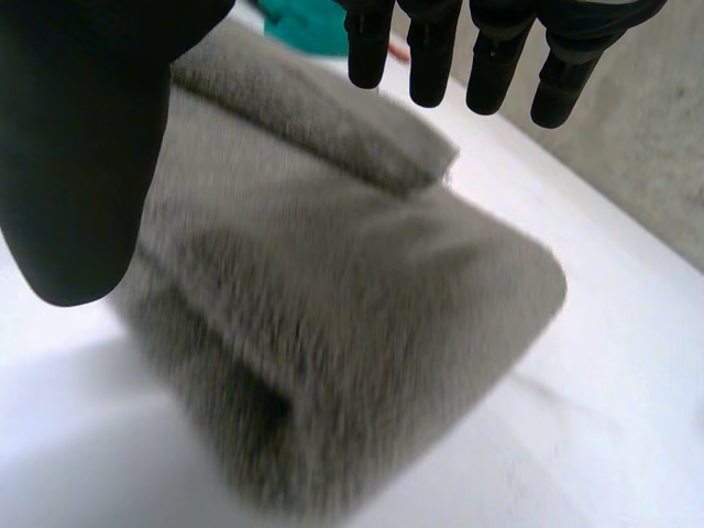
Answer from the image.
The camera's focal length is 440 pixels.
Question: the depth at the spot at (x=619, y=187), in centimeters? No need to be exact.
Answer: 61 cm.

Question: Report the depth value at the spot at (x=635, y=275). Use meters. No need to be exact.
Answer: 0.41 m.

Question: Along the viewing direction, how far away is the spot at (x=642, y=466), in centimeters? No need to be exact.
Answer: 21 cm.

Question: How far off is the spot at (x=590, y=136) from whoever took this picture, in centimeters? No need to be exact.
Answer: 63 cm.

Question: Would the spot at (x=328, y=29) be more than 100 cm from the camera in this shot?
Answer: No.

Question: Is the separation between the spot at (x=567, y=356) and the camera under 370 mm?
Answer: Yes.

